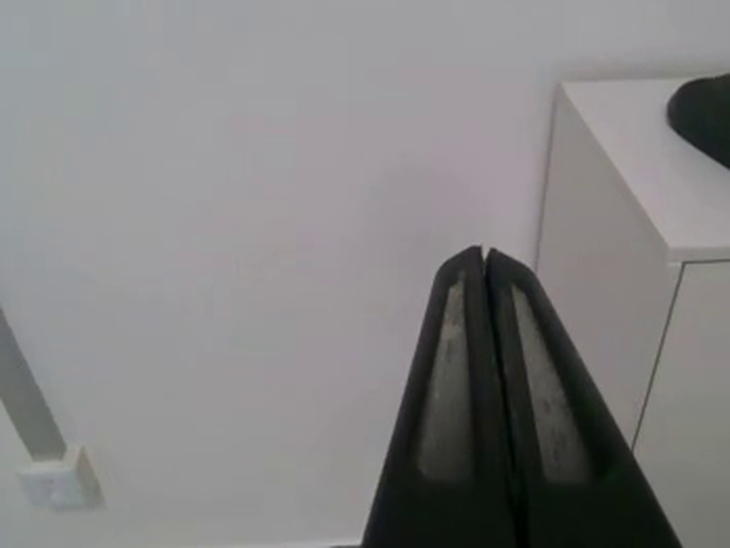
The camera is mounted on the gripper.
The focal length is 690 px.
Between the surface at (316,438) and the surface at (459,65), the greater distance from the camera belongs to the surface at (316,438).
In the depth comparison of the surface at (406,321) and the surface at (408,103), the closer one is the surface at (408,103).
Comparing the surface at (503,193) with the surface at (716,283), the object at greater depth is the surface at (503,193).
From the viewpoint of this photo, the surface at (645,243) is 39 centimetres away.
A string stretched from the surface at (716,283) to the surface at (406,321) would measure 39 centimetres.
